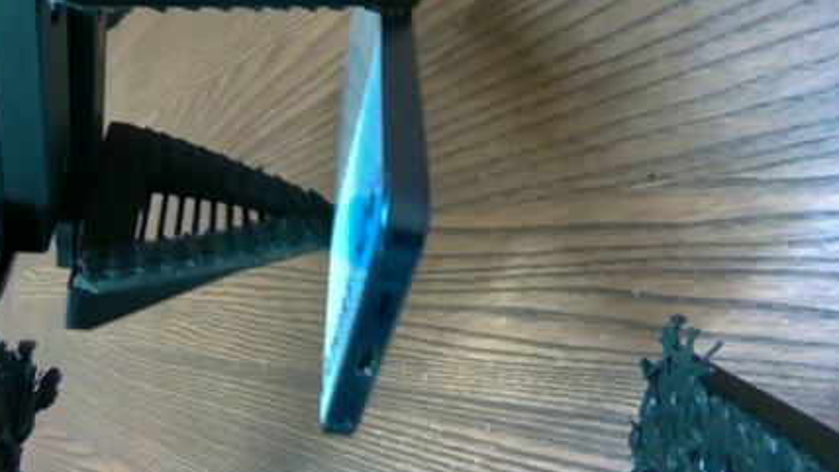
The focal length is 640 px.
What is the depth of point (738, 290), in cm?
18.3
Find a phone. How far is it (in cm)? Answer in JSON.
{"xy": [381, 175], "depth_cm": 10.5}
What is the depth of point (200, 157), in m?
0.202
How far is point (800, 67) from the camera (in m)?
0.178
